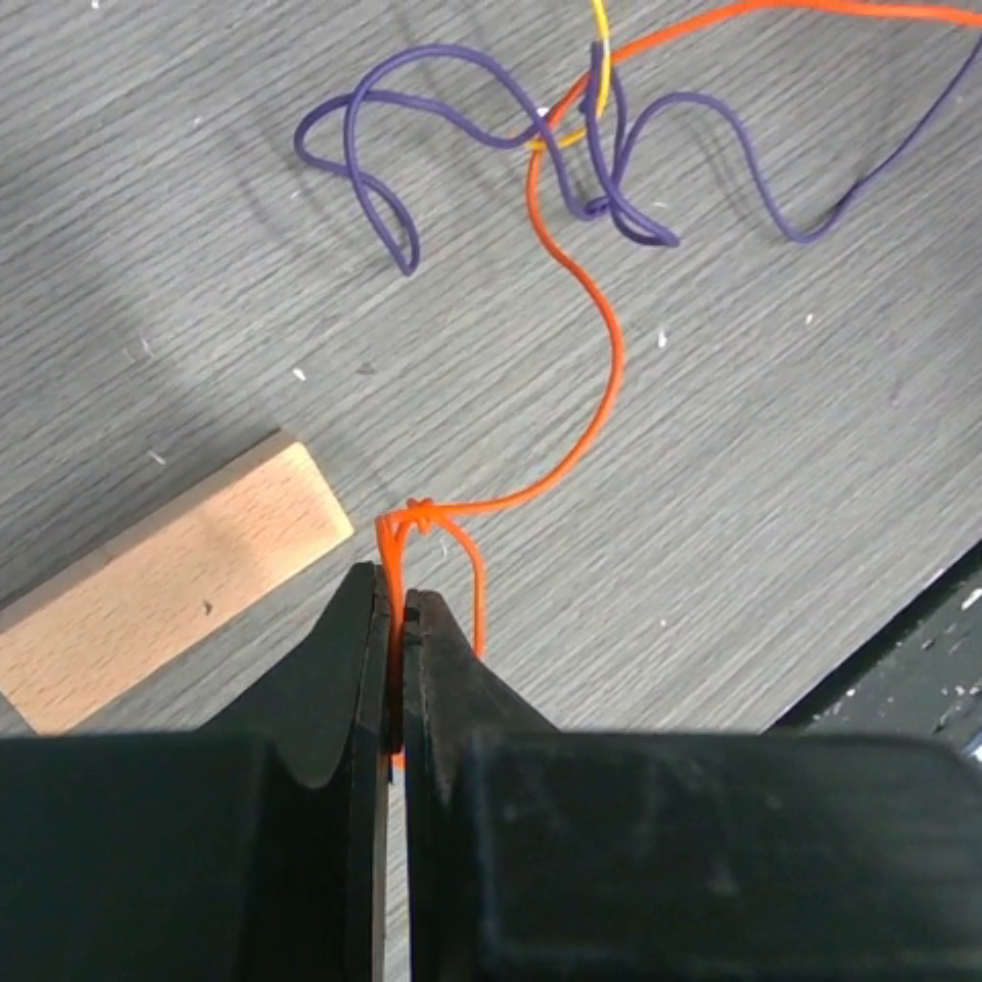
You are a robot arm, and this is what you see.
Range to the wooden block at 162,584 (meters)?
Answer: around 0.175 m
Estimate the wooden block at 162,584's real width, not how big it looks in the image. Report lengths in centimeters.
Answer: around 2.7 cm
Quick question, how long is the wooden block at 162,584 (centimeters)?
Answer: around 7.5 cm
